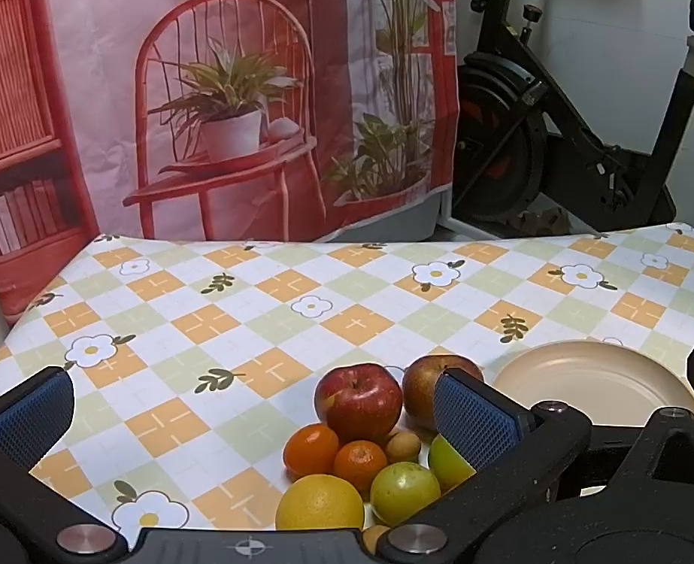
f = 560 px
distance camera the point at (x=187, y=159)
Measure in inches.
Roughly 40.8 inches from the viewpoint.
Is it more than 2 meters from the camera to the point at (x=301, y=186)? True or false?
false
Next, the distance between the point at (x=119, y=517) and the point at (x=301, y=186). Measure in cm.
It comes to 97.5 centimeters.
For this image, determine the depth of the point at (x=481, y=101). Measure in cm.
154.2 centimeters.
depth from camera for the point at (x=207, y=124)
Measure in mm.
Roughly 1034 millimeters.
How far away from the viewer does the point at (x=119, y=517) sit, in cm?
Somewhere near 37.0 centimeters.
